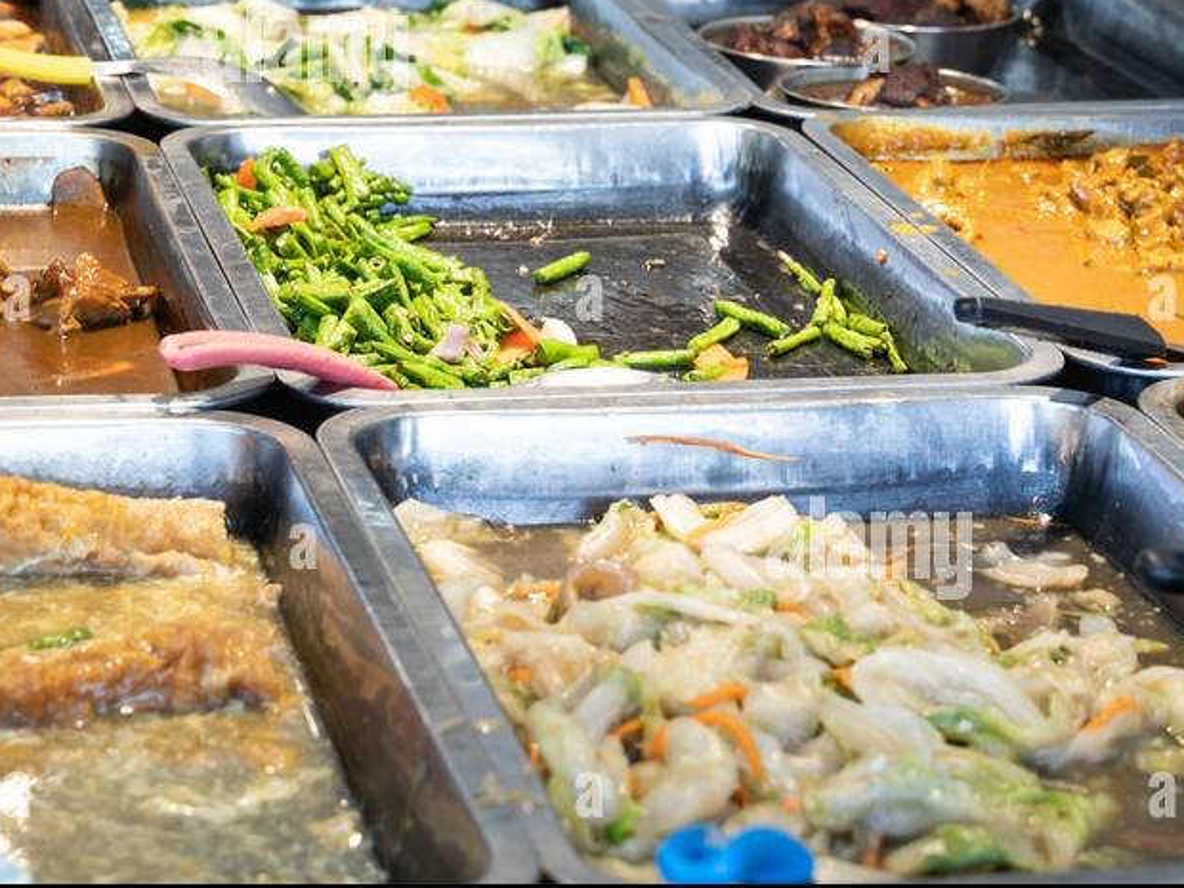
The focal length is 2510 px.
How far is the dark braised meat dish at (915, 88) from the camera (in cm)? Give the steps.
Edge pixels: (846, 95), (999, 88)
Physical span ≈ 17.7 cm
Apparent span = √((999 - 846)² + (95 - 88)²) = 153 px
Depth = focal length · physical span / apparent span = 2510 · 17.7 / 153 = 290.4 cm
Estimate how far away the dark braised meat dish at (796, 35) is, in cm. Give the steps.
Edge pixels: (713, 33), (863, 35)
Physical span ≈ 18.3 cm
Apparent span = √((863 - 713)² + (35 - 33)²) = 150 px
Depth = focal length · physical span / apparent span = 2510 · 18.3 / 150 = 306.2 cm
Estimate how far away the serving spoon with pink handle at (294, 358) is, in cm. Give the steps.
Edge pixels: (161, 355), (385, 376)
Physical span ≈ 17.9 cm
Apparent span = √((385 - 161)² + (376 - 355)²) = 225 px
Depth = focal length · physical span / apparent span = 2510 · 17.9 / 225 = 199.7 cm
